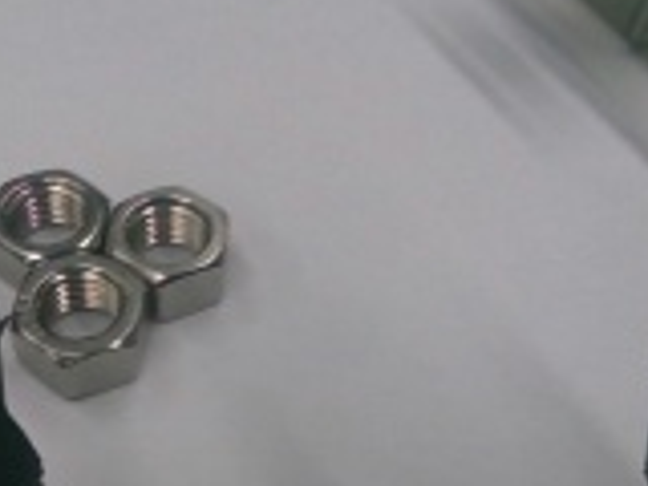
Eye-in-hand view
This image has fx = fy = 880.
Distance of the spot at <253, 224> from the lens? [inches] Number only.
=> 6.8
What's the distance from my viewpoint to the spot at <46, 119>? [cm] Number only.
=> 18.4
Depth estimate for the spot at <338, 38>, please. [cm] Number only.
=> 21.4
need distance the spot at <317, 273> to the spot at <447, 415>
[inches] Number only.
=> 1.4
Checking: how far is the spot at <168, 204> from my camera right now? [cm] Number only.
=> 16.0
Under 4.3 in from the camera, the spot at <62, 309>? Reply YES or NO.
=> NO
